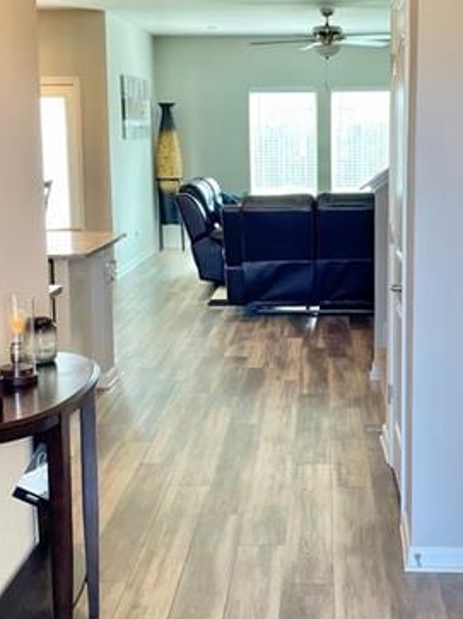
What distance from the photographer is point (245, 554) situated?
10.2 feet

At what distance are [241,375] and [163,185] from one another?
5.84 metres

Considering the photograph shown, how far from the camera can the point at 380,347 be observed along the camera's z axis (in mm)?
4869

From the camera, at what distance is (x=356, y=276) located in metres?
6.70

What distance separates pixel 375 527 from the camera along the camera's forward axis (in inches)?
128

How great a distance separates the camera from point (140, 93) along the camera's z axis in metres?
9.70

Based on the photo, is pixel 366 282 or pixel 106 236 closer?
pixel 106 236

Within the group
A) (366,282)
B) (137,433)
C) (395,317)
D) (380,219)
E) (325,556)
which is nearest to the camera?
(325,556)

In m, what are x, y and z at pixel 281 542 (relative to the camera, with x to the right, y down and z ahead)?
(0.19, 0.86, 3.17)

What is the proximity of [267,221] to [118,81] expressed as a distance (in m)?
2.93

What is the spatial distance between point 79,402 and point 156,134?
345 inches

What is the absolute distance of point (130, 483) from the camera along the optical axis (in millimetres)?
3749

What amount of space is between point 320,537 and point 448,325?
0.98 m

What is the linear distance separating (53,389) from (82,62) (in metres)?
6.49

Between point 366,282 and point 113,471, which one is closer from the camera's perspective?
point 113,471

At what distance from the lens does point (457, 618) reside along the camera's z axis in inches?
104

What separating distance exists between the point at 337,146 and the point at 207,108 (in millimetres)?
1753

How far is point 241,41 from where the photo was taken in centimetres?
1059

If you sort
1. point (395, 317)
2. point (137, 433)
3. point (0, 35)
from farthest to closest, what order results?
point (137, 433), point (395, 317), point (0, 35)

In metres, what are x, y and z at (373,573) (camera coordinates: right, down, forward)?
(0.49, 0.90, 2.92)

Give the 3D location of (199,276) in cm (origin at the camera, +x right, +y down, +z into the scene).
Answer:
(-31, -33, 821)

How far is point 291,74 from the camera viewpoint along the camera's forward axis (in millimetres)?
10668

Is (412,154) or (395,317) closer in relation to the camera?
(412,154)
